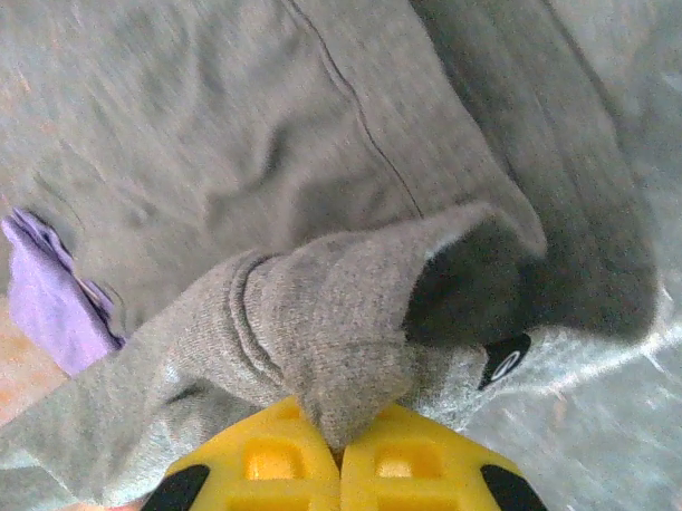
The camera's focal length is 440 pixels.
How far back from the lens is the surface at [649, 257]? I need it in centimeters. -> Estimated at 17.1 centimeters.
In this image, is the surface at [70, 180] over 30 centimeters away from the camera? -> Yes
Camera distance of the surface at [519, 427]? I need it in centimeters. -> Close to 24.0 centimeters.
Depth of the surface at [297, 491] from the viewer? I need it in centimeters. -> Approximately 5.9 centimeters.
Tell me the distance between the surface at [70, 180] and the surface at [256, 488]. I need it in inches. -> Roughly 18.7 inches.
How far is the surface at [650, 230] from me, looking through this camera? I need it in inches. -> That's 6.6 inches.
